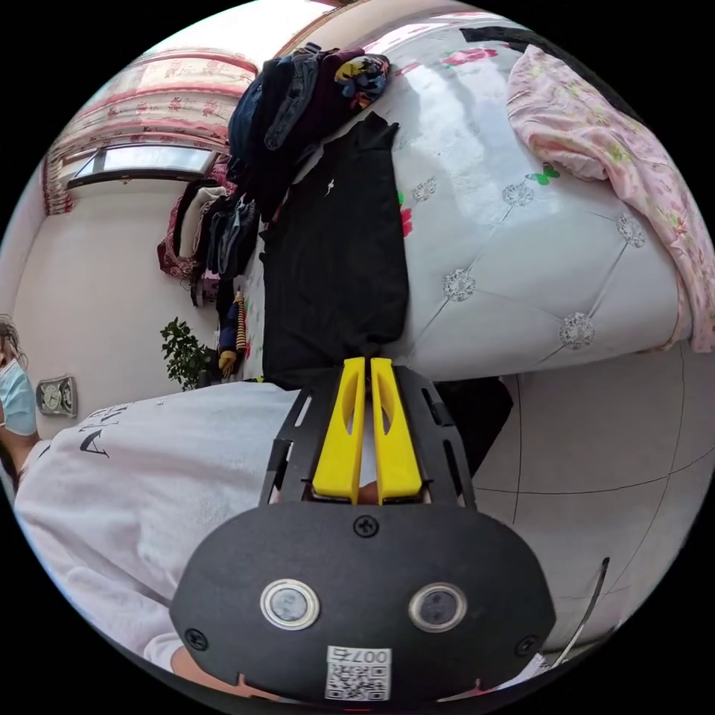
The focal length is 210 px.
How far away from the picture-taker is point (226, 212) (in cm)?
65.3

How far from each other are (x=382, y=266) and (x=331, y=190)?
277 mm

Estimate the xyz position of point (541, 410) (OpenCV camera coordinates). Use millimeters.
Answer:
(751, 184, 637)

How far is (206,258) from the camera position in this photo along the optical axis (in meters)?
0.813

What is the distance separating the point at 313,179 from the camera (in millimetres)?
418

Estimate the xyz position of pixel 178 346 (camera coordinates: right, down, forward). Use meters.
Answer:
(-1.105, -0.110, 1.005)

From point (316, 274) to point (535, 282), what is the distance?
358mm

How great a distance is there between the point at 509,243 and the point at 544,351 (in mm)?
105

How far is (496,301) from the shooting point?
16.0cm

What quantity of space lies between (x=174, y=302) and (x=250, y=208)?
44.46 inches

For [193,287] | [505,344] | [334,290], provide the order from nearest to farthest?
[505,344] → [334,290] → [193,287]

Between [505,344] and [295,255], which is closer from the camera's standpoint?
[505,344]

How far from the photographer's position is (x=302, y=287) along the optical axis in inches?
16.82

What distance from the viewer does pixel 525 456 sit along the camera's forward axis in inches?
26.46

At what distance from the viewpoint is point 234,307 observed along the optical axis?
2.815 ft

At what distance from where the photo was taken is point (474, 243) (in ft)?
0.552

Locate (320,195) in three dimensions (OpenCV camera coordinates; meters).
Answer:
(-0.084, -0.390, 0.385)

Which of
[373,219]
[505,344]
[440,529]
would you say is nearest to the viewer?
[440,529]

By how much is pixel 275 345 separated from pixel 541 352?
53.9 cm

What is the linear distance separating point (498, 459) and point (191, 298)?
7.170ft

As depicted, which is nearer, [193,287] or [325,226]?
[325,226]

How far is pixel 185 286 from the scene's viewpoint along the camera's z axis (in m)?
1.306

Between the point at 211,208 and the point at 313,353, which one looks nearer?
the point at 313,353
